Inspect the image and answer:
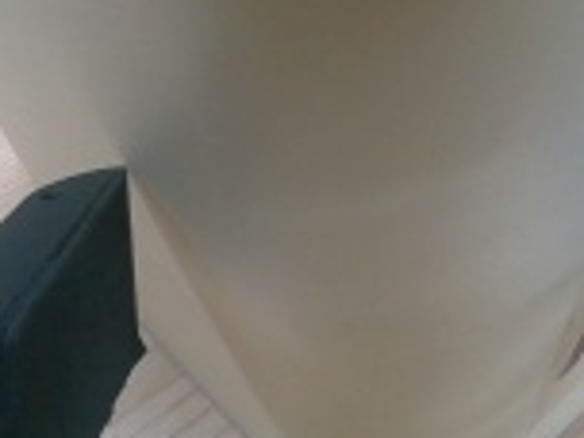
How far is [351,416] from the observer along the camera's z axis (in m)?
0.121

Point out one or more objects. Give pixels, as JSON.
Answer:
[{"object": "cream bin", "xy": [374, 190]}]

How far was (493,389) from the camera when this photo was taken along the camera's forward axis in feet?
0.402

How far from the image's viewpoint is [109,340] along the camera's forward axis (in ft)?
0.300

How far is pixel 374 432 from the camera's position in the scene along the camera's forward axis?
0.416 ft

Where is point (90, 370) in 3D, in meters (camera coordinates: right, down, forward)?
(-0.020, 0.015, 0.087)

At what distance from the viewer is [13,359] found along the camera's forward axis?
0.229 feet

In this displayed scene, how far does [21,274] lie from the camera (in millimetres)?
77

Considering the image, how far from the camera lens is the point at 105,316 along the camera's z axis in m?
0.090

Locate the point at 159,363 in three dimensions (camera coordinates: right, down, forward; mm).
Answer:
(-28, 30, 178)

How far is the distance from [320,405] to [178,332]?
0.036 metres

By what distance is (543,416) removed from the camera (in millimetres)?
145
